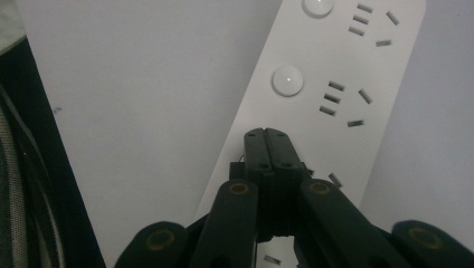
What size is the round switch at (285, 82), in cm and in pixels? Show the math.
Physical size ≈ 1.4 cm
Edge pixels: (276, 92), (298, 70)
Apparent size = √((298 − 276)² + (92 − 70)²) = 31 px
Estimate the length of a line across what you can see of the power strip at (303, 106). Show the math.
Physical size ≈ 6.6 cm
Edge pixels: (248, 88), (383, 133)
Apparent size = √((383 − 248)² + (133 − 88)²) = 142 px
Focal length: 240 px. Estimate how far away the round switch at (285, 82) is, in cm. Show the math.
Depth = focal length × physical size ÷ apparent size = 240 × 1.4 ÷ 31 = 10.8 cm
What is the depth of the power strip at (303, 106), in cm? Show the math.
Depth = focal length × physical size ÷ apparent size = 240 × 6.6 ÷ 142 = 11.2 cm
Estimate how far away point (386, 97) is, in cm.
11.3
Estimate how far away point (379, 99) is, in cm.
11.3
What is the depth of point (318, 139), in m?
0.111
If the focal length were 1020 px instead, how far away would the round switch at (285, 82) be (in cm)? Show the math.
Depth = focal length × physical size ÷ apparent size = 1020 × 1.4 ÷ 31 = 46.1 cm
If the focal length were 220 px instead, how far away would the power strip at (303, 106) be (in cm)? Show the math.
Depth = focal length × physical size ÷ apparent size = 220 × 6.6 ÷ 142 = 10.2 cm
